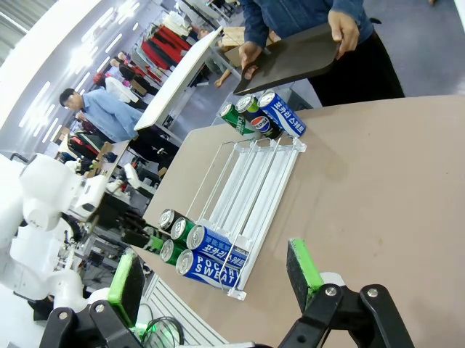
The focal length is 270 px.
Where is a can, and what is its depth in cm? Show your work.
Pixel: (272, 103)
Opposite edges: (275, 122), (289, 107)
Span in the image = √((289 − 275)² + (122 − 107)²) = 21 px
True span ≈ 4.9 cm
Distance from the camera = focal length × true span ÷ span in the image = 270 × 4.9 ÷ 21 = 63.0 cm
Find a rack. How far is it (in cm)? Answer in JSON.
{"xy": [241, 204], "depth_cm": 66.2}
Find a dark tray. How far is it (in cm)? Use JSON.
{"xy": [306, 54], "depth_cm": 68.9}
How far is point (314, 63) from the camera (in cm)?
62.8
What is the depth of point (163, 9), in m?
4.115
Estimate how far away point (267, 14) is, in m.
0.803
